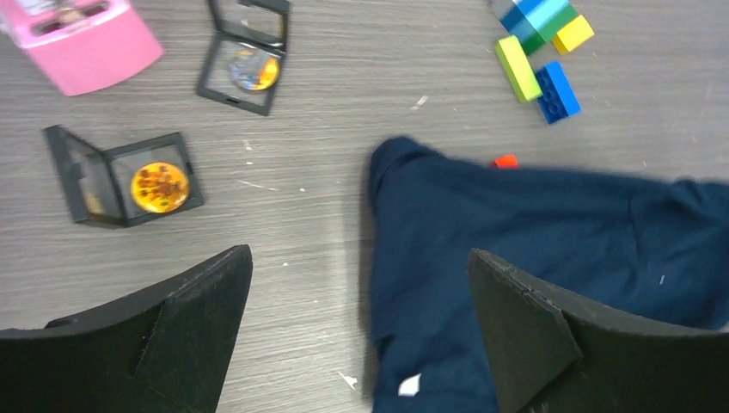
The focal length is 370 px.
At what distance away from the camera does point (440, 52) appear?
41.7cm

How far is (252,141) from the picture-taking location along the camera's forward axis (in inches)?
14.07

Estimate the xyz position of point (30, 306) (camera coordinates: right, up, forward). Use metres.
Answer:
(-0.272, -0.081, 0.299)

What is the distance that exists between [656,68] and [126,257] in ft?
2.178

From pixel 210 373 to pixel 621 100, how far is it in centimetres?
55.6

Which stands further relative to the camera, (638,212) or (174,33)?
(638,212)

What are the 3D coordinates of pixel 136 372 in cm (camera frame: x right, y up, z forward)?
(-4.6, -3.3, 7.3)

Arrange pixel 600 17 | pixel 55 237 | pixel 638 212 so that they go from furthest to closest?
pixel 600 17 → pixel 638 212 → pixel 55 237

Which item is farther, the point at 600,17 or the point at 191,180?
the point at 600,17

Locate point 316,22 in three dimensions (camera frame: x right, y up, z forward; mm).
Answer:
(-50, 193, 387)

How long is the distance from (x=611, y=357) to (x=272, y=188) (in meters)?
0.325

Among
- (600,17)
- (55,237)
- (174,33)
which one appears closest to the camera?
(55,237)

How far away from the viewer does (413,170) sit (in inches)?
14.26

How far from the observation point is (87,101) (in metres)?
0.327

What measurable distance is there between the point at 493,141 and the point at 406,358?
25.2 centimetres

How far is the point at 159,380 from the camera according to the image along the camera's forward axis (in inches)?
3.22

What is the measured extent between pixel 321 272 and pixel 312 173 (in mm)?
97

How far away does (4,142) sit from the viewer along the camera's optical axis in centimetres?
30.9

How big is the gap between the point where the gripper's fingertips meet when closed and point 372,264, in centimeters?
20.3

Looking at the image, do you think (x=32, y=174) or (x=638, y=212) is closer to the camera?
(x=32, y=174)

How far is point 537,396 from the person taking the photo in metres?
0.088

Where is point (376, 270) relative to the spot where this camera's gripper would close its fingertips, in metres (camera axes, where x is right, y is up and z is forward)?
(0.015, -0.041, 0.197)

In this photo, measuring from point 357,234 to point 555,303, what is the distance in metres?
0.290

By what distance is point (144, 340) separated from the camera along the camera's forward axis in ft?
0.250

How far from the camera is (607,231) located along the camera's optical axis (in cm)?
39.9

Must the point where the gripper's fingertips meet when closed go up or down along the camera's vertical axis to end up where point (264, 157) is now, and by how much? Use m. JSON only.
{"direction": "up", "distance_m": 0.067}

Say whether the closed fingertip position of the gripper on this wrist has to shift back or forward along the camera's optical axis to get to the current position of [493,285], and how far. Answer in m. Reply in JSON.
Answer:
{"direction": "back", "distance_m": 0.032}
